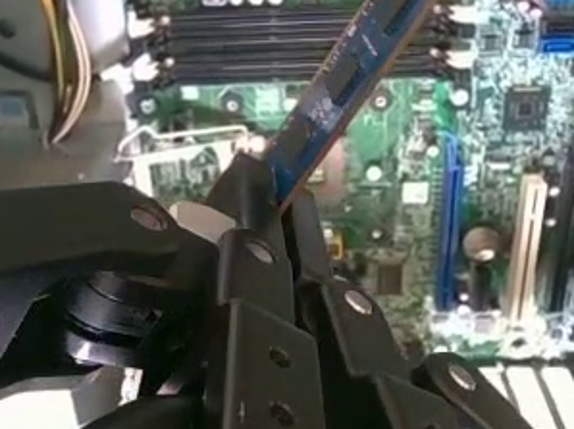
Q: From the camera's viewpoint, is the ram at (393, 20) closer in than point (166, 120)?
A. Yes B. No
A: A. Yes
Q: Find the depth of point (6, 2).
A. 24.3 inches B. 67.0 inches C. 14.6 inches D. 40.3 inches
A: C. 14.6 inches
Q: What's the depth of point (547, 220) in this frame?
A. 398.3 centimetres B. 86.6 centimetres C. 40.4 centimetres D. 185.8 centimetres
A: C. 40.4 centimetres
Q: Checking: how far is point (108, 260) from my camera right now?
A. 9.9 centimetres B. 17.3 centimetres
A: A. 9.9 centimetres
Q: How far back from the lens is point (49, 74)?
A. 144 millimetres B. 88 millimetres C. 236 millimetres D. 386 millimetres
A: D. 386 millimetres
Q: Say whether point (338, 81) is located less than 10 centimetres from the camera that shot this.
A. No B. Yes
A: A. No
